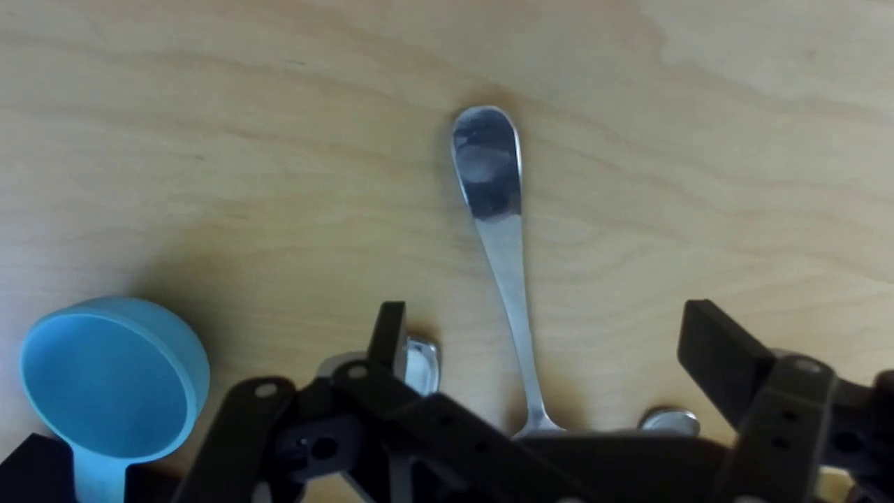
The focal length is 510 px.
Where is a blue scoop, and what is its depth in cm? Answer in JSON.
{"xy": [112, 376], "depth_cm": 23.2}
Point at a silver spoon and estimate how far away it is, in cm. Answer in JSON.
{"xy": [506, 258], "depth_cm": 20.5}
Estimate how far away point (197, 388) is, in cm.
21.2
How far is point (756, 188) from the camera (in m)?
0.185
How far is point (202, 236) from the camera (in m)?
0.213
